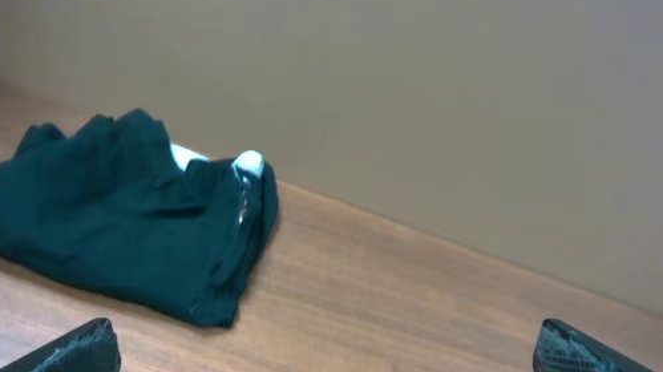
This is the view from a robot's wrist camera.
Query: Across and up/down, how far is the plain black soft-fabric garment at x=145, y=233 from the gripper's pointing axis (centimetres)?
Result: To line the gripper up with the plain black soft-fabric garment at x=145, y=233 in its own frame, it should move 16.9 cm left and 13.8 cm down.
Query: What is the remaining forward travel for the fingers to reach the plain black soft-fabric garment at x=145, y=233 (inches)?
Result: The plain black soft-fabric garment at x=145, y=233 lies ahead of the gripper tips, along the gripper axis, by 10.4 in.
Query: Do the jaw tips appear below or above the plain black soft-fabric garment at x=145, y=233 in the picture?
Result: In the picture, the jaw tips are below the plain black soft-fabric garment at x=145, y=233.
